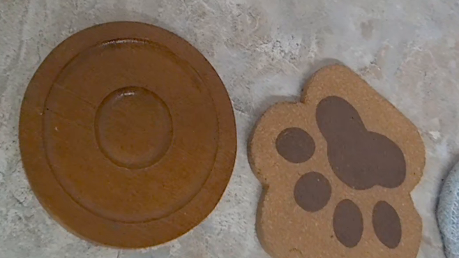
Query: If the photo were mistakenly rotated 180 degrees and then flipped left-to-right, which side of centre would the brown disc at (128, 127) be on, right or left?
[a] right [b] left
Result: [b] left
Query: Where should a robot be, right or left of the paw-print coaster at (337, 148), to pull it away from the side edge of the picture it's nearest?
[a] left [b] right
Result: [a] left
